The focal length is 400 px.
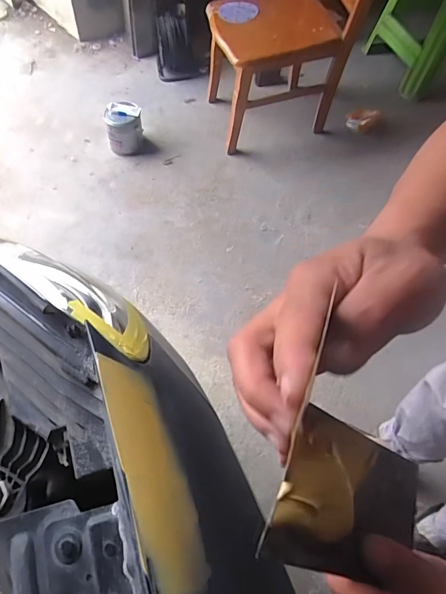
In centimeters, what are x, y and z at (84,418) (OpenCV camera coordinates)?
(-12.6, 10.7, 33.5)

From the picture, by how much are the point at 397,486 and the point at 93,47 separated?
2.478 metres

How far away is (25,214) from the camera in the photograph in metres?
1.452

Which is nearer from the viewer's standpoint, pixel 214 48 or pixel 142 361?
pixel 142 361

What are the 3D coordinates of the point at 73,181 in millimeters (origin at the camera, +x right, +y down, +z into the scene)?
(-640, -488, 1557)

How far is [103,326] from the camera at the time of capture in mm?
368

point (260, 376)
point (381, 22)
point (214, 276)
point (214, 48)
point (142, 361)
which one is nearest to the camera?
point (260, 376)

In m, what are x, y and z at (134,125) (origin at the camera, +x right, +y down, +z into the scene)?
(-0.376, -0.697, 1.552)

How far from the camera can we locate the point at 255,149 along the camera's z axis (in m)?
1.733

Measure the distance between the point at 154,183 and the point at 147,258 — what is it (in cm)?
35.3

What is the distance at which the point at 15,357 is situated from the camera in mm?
367

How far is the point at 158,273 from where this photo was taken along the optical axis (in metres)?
1.394

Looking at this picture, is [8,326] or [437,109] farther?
[437,109]

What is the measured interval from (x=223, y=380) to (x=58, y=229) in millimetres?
830

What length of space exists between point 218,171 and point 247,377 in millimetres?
1532

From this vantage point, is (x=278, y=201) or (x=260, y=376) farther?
(x=278, y=201)

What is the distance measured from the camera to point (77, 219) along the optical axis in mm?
1452

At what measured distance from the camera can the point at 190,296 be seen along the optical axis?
1.369m

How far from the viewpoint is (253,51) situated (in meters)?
1.364

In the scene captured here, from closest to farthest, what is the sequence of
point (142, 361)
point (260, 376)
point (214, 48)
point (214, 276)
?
1. point (260, 376)
2. point (142, 361)
3. point (214, 276)
4. point (214, 48)

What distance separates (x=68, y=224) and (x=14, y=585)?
4.414 ft

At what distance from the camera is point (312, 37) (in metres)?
1.464

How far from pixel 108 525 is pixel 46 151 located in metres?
1.719
